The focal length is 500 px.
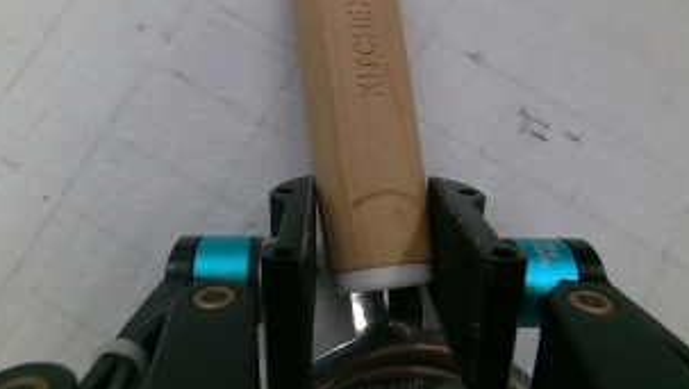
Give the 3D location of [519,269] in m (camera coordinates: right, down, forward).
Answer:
(0.024, 0.010, 0.070)

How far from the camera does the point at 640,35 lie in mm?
121

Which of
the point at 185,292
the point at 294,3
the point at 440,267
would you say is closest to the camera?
the point at 185,292

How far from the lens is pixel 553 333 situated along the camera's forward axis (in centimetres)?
6.5

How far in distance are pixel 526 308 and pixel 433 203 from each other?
26mm

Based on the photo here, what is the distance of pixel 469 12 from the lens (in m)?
0.12

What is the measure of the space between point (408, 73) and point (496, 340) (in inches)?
2.00

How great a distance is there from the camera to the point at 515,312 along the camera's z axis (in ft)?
0.23

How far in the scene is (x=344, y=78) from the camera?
0.09m

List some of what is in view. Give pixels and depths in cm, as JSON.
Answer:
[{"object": "wooden handle", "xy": [360, 69], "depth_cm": 9.1}]

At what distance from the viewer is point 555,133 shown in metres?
0.12

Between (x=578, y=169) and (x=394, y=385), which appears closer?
(x=394, y=385)

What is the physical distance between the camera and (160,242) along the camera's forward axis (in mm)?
109

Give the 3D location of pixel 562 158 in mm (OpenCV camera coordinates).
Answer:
(50, -8, 116)

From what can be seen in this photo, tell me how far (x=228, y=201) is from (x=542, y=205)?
0.235 ft

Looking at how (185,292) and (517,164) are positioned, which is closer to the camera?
(185,292)

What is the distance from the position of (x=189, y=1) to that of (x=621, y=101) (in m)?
0.10

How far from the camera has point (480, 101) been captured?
117 millimetres
